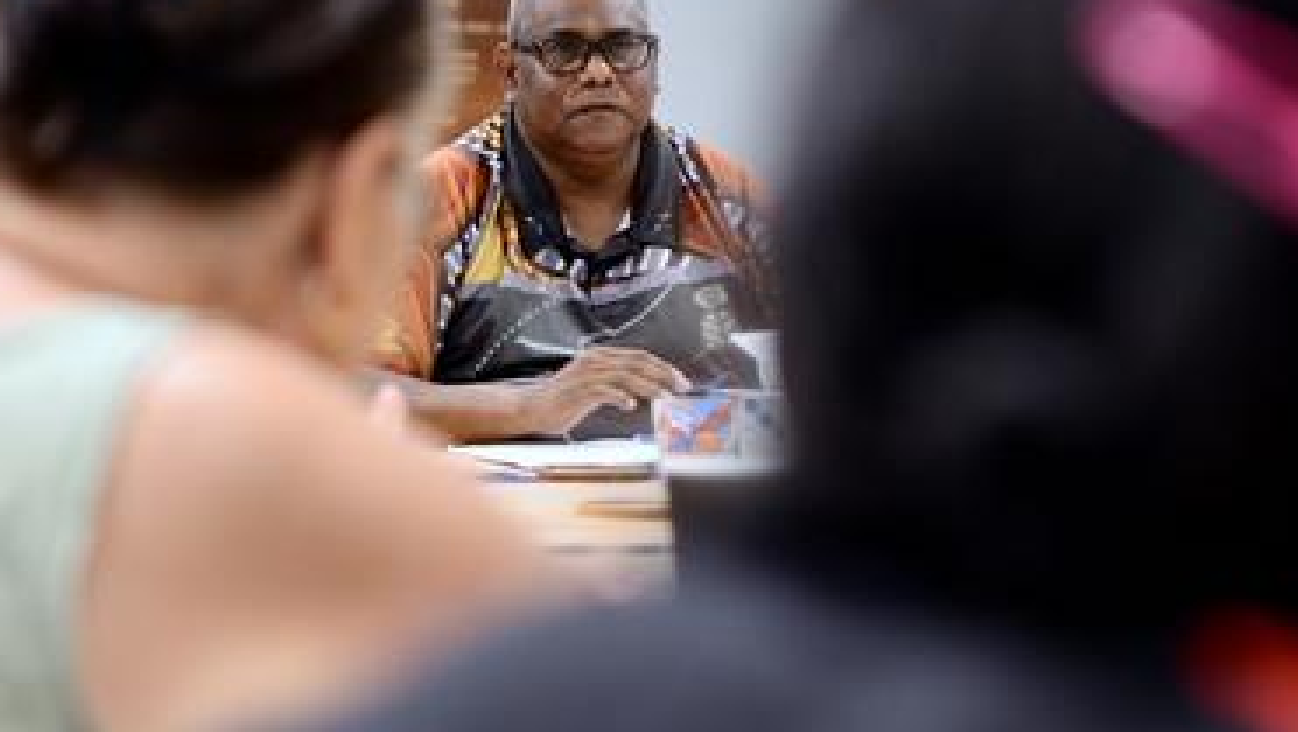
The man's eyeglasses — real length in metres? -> 0.15m
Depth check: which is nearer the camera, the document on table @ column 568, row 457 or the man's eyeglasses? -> the document on table
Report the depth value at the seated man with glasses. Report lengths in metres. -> 3.78m
